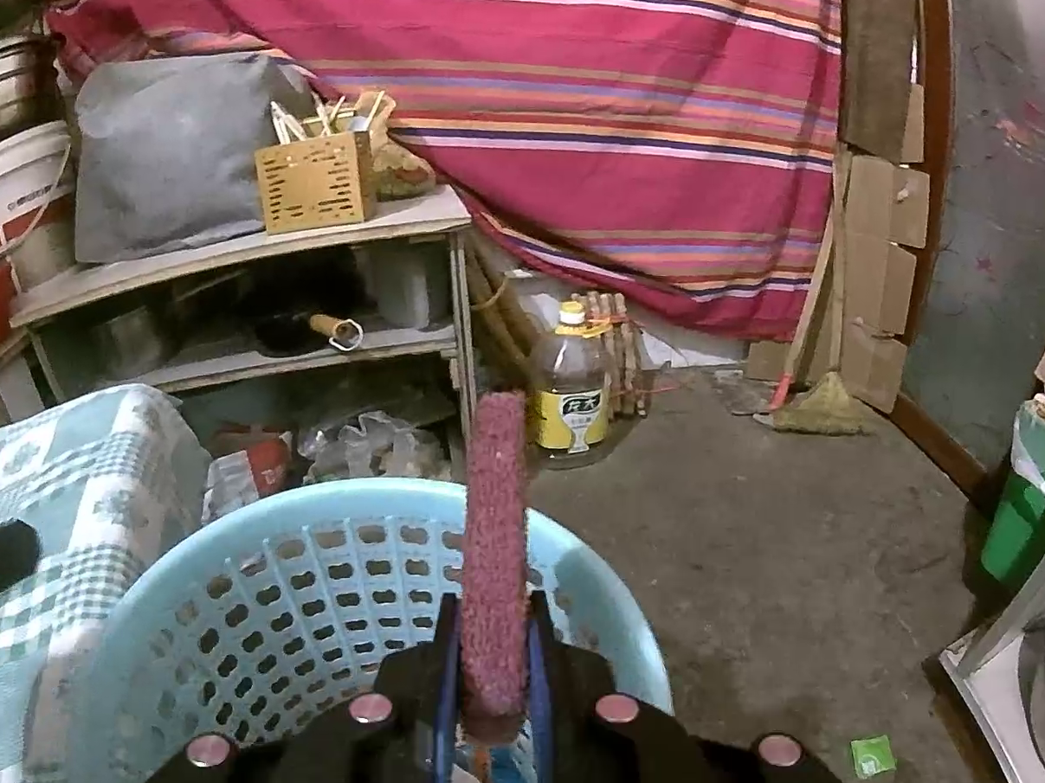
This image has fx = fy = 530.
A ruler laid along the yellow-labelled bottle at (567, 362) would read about 33.6 centimetres.
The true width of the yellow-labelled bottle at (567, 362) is 15.3 centimetres.
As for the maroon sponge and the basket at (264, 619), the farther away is the basket.
